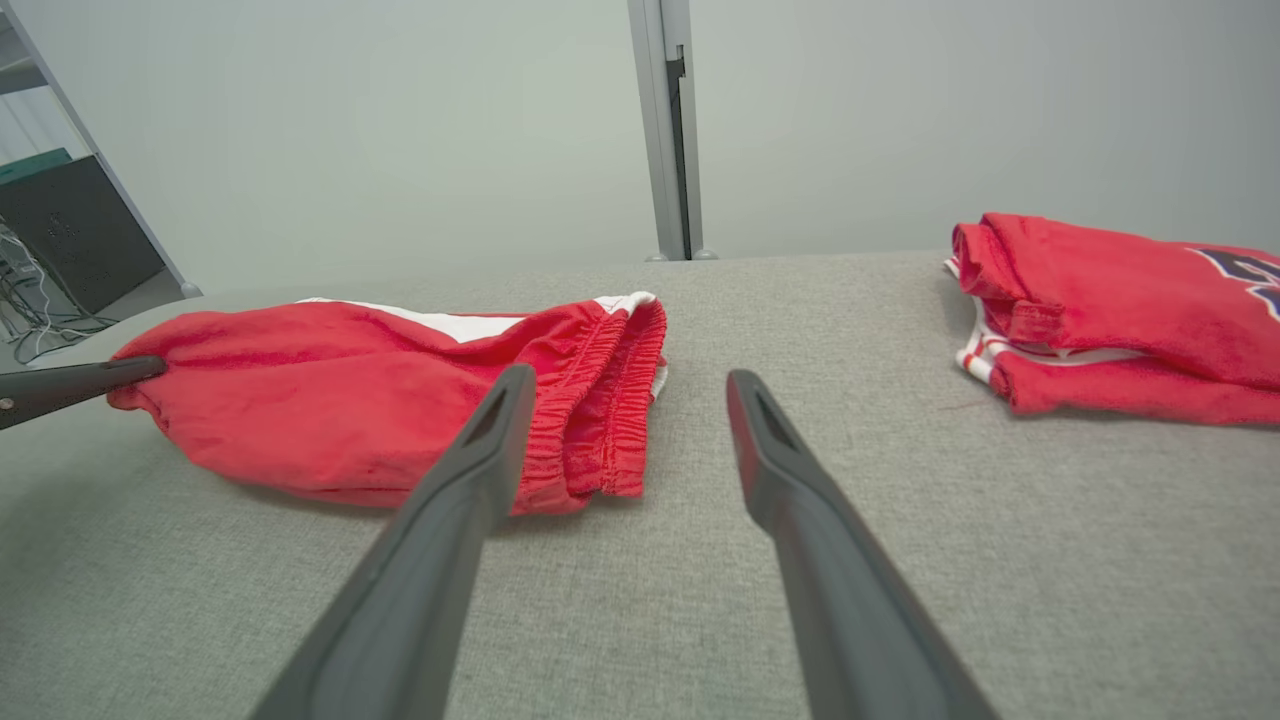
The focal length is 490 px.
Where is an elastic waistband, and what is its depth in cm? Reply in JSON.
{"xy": [601, 399], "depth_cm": 20.6}
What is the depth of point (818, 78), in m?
0.553
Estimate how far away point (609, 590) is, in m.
0.173
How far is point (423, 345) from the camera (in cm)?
27.8
